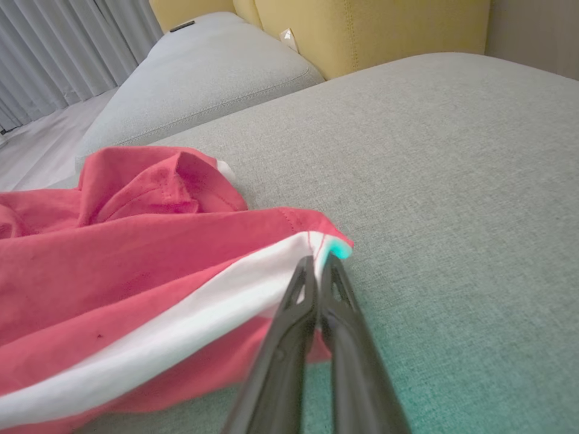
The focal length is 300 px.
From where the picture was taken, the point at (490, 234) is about fifteen centimetres away.
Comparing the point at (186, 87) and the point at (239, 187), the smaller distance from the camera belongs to the point at (239, 187).
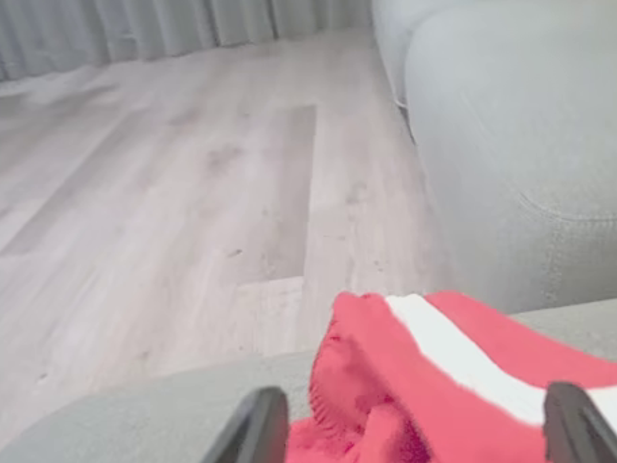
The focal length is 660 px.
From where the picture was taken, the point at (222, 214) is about one hundred sixty-two centimetres away.
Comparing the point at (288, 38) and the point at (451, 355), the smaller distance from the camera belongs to the point at (451, 355).
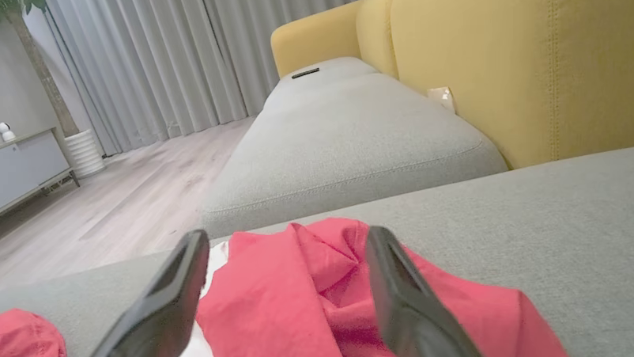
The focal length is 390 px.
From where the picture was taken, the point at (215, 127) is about three hundred eighty-five centimetres away.
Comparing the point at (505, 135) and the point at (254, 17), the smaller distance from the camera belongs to the point at (505, 135).
